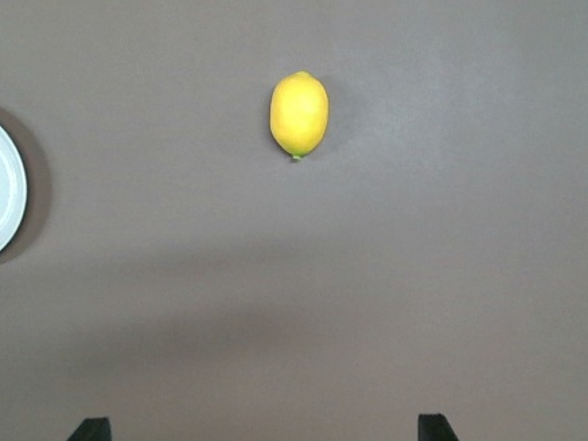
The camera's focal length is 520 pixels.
Length of the straight line joining the surface at (323, 244) and the surface at (84, 323)?
a) 24 inches
b) 12 inches
c) 49 inches
d) 6 inches
Answer: b
Give the depth of the surface at (84, 323) relative to the camera.
a) 17 inches
b) 37 inches
c) 11 inches
d) 25 inches
Answer: d
10 inches — is the surface at (413, 90) closer than that to the camera?
a) No
b) Yes
Answer: a
Is the surface at (555, 369) out past 10 inches from the camera?
a) No
b) Yes
Answer: b
